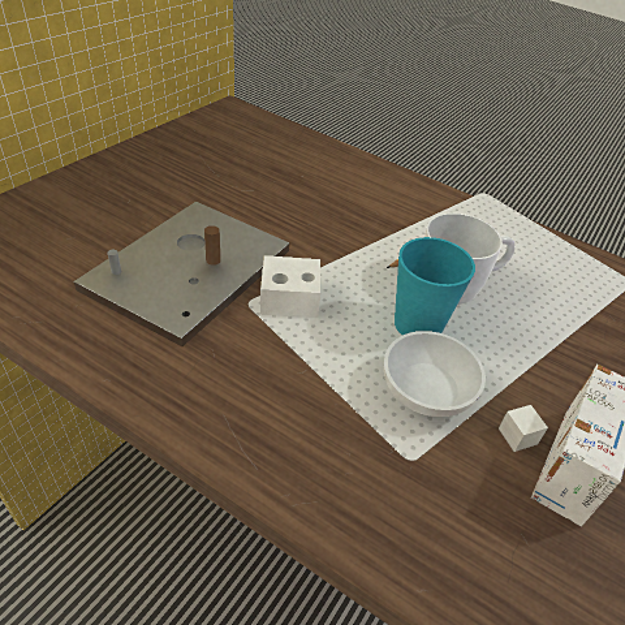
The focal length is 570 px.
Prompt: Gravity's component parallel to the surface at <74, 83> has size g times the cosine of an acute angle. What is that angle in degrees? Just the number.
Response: 0

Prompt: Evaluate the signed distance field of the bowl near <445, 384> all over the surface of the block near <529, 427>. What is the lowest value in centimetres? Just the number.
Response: 3

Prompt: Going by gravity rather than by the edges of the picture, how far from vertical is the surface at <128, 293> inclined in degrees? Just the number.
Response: 90

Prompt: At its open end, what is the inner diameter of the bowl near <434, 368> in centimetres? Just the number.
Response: 9

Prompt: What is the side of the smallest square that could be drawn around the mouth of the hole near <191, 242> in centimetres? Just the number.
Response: 3

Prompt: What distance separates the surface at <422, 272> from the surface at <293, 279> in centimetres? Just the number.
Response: 14

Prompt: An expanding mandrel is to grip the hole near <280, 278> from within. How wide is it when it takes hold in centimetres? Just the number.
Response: 2

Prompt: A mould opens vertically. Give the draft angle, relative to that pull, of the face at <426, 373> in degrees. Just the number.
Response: 90

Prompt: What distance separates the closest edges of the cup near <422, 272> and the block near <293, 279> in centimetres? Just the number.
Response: 8

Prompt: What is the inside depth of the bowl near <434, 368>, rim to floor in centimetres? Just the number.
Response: 3

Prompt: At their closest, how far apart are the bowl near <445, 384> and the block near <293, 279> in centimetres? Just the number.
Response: 10

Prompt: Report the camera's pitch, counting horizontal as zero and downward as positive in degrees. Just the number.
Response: 44

